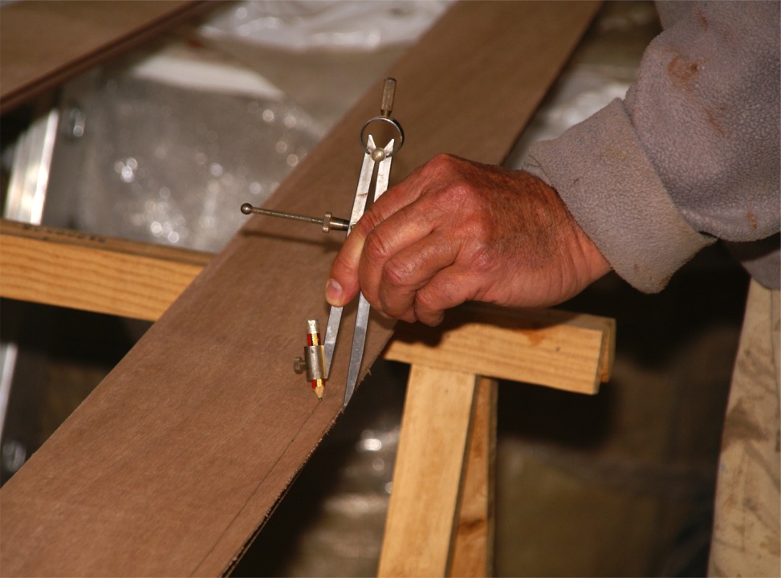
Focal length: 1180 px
Looking through the camera, the sweatshirt cuff @ x=618, y=198 is about 0.57 meters away.
